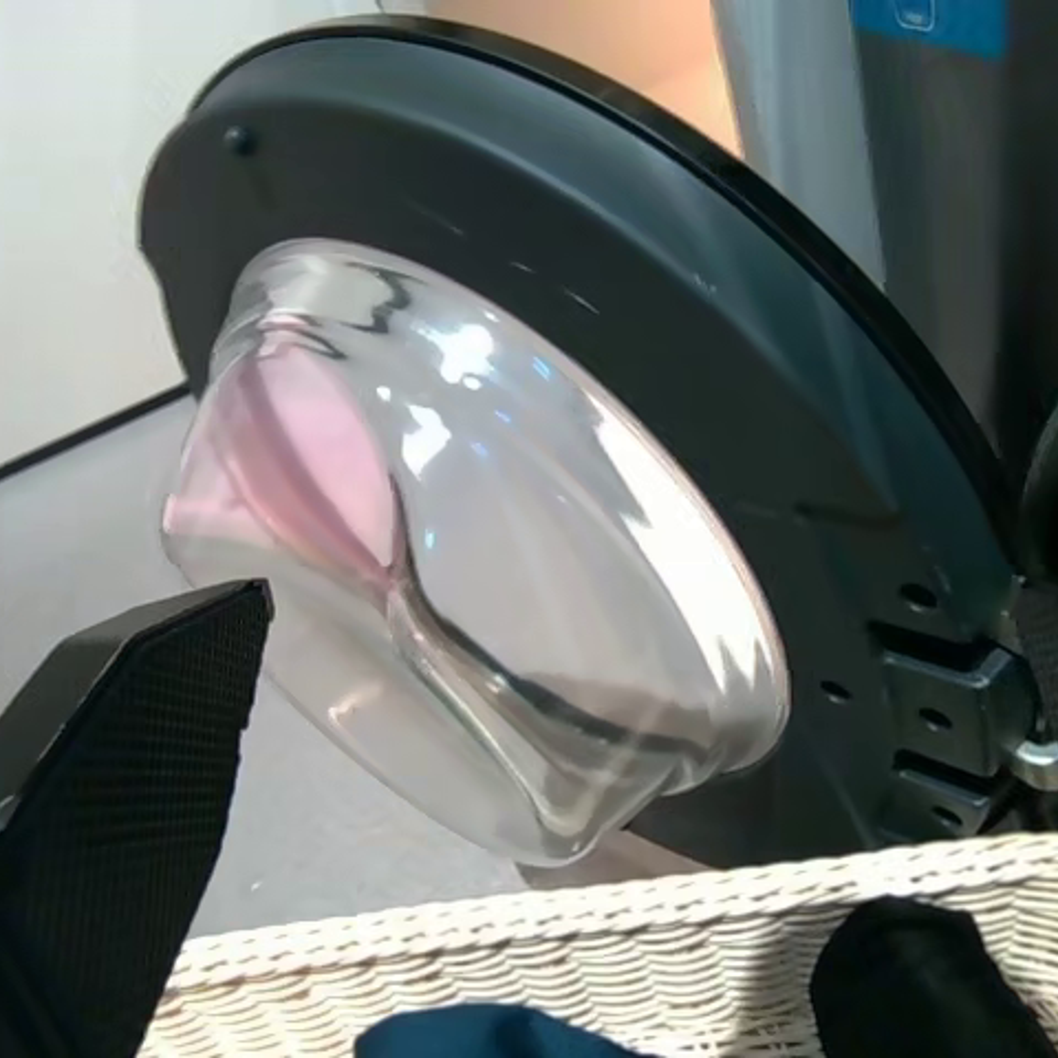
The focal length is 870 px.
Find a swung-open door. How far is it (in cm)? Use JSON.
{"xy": [527, 508], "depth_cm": 28.2}
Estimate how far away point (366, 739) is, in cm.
39.4
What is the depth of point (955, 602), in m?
0.235
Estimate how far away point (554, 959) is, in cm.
31.1
